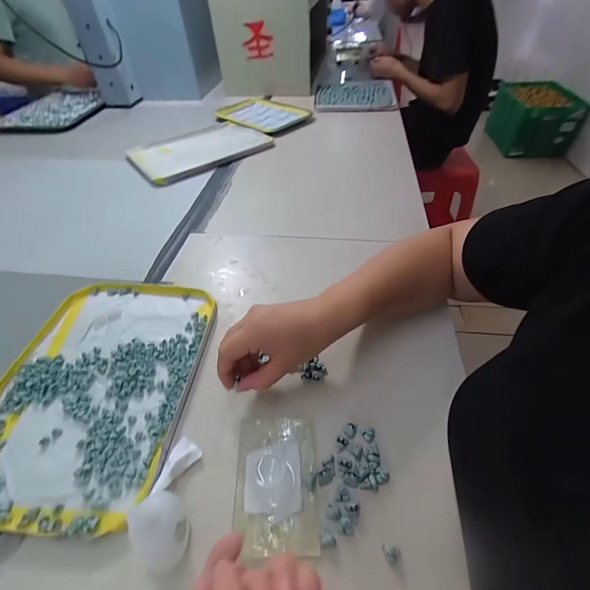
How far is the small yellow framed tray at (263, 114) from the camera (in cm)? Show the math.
Endpoints: (215, 113), (311, 116)
Physical size ≈ 27.8 cm
Size in pixels = sqrt((311 - 215)^2 + (116 - 113)^2) = 96 px
Focal length ≈ 320 px
Distance from the camera = focal length * physical size / size in pixels = 320 * 27.8 / 96 = 92.7 cm
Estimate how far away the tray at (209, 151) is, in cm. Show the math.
Endpoints: (137, 170), (266, 135)
Physical size ≈ 32.8 cm
Size in pixels = sqrt((266 - 137)^2 + (170 - 135)^2) = 134 px
Distance from the camera = focal length * physical size / size in pixels = 320 * 32.8 / 134 = 78.3 cm
